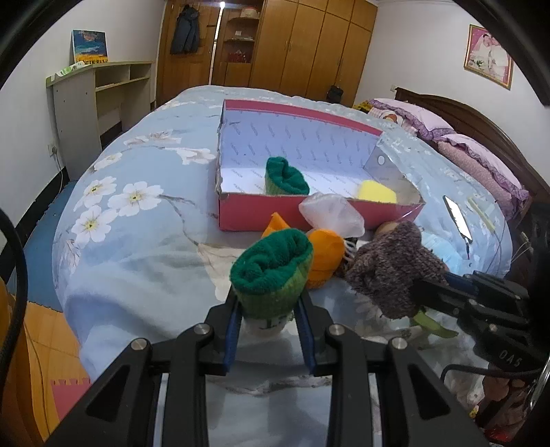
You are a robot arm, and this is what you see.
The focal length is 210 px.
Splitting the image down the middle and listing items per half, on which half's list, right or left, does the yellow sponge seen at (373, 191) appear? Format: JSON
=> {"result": "right"}
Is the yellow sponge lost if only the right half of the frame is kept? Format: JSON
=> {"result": "no"}
